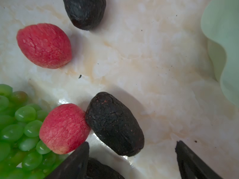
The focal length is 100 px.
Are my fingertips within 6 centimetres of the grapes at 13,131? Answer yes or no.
no
